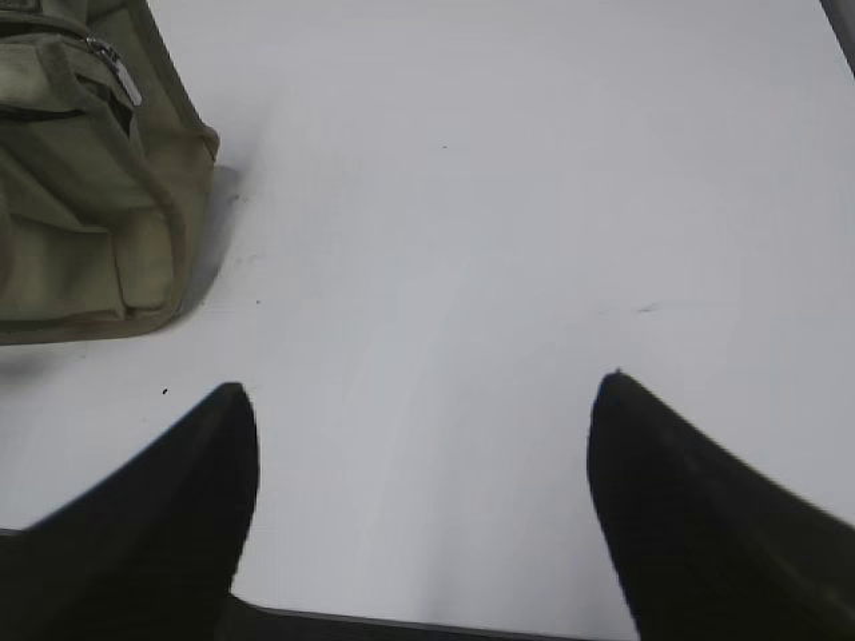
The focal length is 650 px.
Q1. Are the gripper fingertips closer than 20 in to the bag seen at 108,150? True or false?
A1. True

